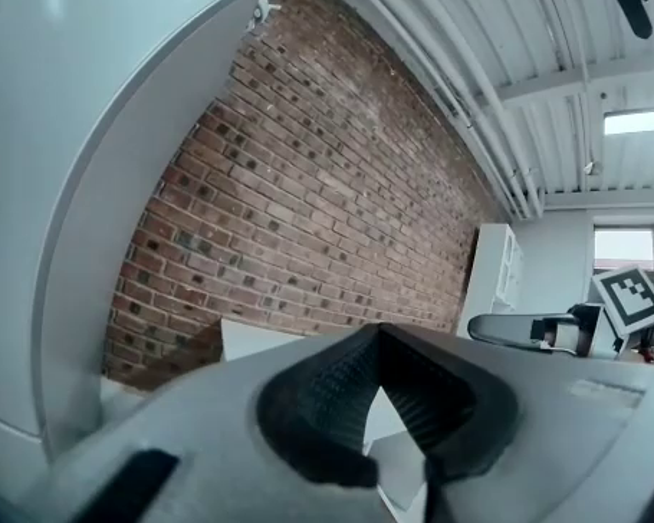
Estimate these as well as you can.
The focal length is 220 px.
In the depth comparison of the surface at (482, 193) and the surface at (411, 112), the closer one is the surface at (411, 112).
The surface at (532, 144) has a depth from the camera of 1412 millimeters.
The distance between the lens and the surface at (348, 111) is 959 millimeters.
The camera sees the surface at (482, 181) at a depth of 1780 millimeters.
